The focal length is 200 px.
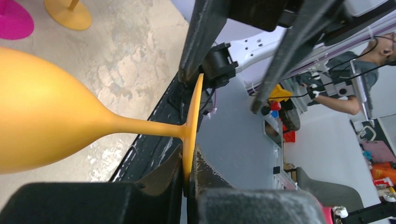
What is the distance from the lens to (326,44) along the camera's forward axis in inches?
17.40

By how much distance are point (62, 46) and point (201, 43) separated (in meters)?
0.327

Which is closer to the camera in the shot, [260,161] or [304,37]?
[304,37]

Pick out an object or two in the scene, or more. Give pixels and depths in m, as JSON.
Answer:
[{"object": "bowl", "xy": [42, 116], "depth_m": 0.102}]

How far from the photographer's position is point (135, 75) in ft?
1.408

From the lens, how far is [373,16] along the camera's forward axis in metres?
0.368

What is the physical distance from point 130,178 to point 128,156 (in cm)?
3.9

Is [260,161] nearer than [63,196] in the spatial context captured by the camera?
No

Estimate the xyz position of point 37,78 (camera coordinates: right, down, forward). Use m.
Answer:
(-0.085, -0.018, 0.103)

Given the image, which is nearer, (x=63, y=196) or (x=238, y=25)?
(x=63, y=196)

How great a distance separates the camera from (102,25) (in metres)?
0.410

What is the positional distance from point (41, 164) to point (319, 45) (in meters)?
0.753

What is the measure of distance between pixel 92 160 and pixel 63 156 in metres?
0.213

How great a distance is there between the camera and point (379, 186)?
2.194 meters

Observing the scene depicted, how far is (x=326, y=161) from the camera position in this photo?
2555 mm

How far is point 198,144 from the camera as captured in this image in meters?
0.493

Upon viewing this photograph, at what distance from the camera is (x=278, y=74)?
0.100 m

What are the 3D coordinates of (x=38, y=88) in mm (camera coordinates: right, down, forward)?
(-83, -13, 102)
